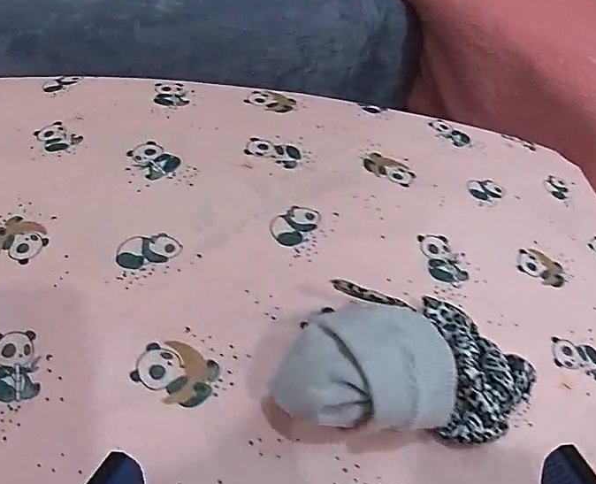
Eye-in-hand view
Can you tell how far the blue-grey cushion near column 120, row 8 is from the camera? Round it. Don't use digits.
Forty-eight centimetres
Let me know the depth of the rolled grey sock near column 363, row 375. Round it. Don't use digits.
Nineteen centimetres
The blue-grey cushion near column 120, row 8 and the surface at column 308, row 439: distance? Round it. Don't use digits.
Forty-five centimetres
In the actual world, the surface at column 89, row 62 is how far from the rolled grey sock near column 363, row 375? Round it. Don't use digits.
Forty centimetres
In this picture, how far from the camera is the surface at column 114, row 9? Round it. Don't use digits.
Forty-eight centimetres
